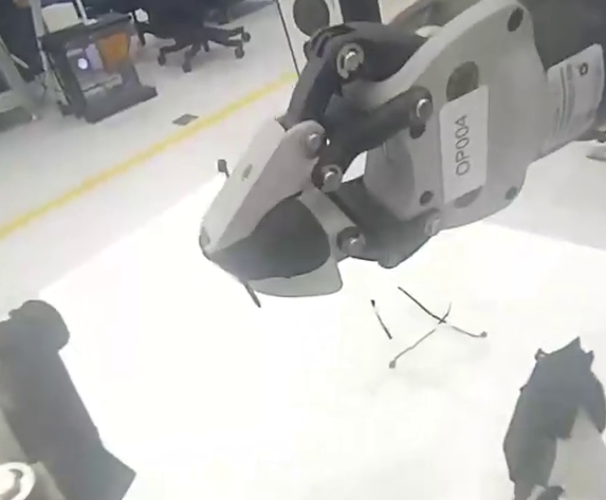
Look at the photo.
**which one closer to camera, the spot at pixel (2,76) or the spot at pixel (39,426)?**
the spot at pixel (39,426)

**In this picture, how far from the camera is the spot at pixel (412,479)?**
0.30 m

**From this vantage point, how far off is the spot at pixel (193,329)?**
0.46 m

